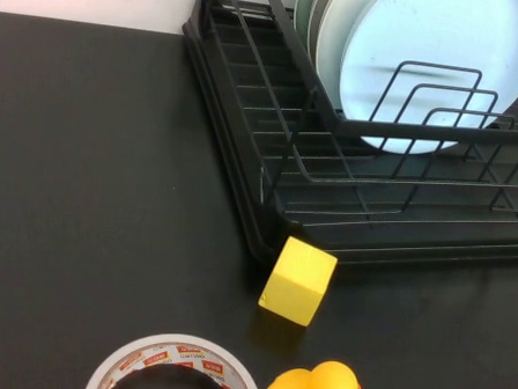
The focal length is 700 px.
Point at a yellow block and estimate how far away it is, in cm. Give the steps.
Location: (295, 290)
Opposite edges: (283, 315), (314, 248)
Apparent span = sqrt((314 - 283)^2 + (315 - 248)^2) = 74 px
Real span ≈ 4.8 cm
Distance from the camera = focal length * real span / apparent span = 700 * 4.8 / 74 = 45.4 cm
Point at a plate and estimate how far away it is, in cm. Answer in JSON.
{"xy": [470, 9], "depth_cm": 58.4}
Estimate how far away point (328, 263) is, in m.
0.46
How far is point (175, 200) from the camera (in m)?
0.51
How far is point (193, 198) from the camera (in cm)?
51.7
